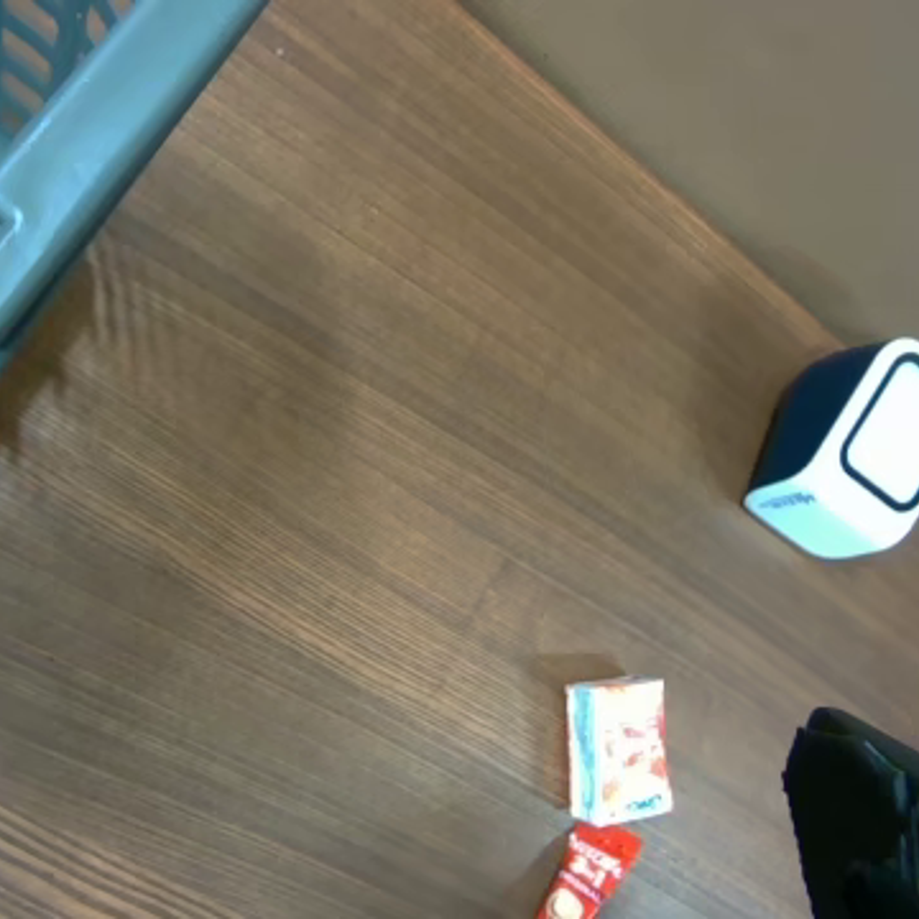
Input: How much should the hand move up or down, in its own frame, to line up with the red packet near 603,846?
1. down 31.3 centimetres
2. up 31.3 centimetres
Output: 1
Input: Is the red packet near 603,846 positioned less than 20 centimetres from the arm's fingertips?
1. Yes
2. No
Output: 2
